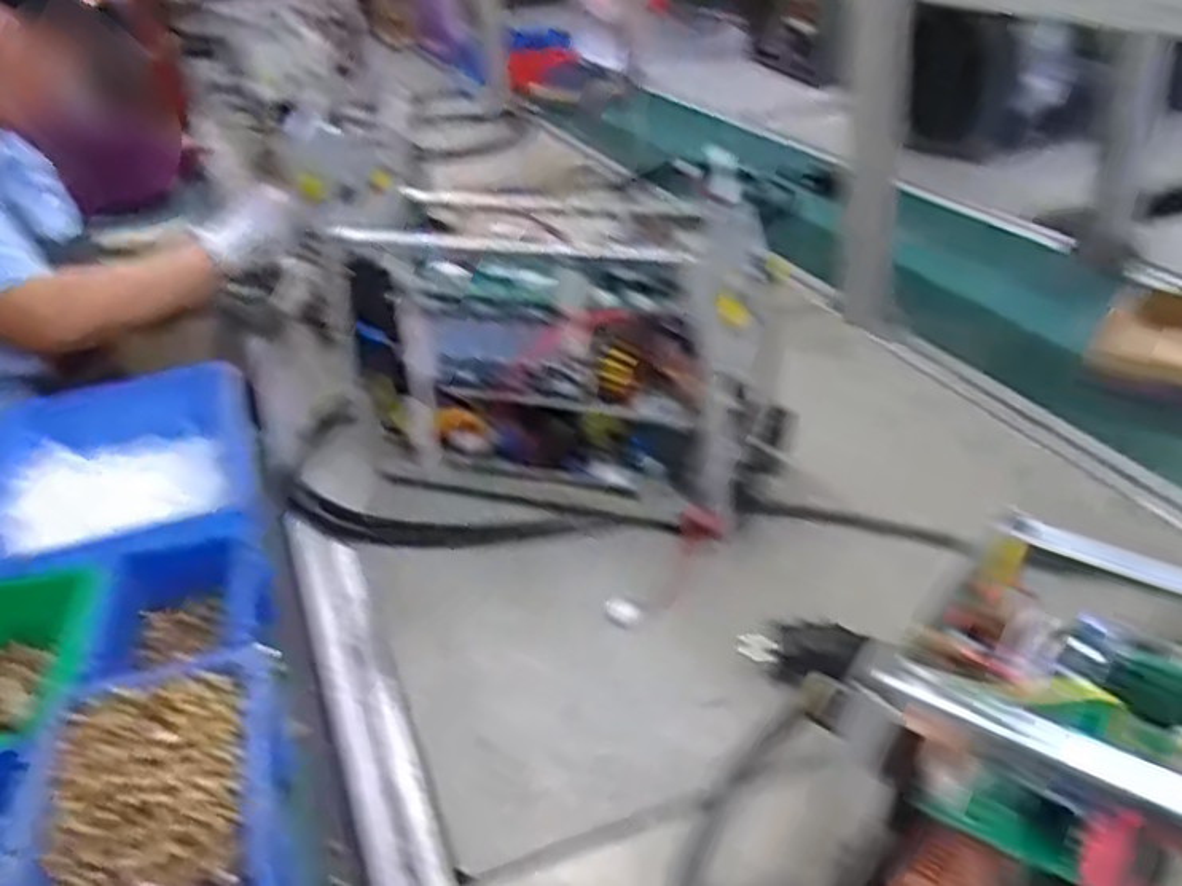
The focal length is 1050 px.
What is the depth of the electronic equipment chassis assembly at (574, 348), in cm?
90.8
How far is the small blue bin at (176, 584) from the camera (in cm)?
71.6
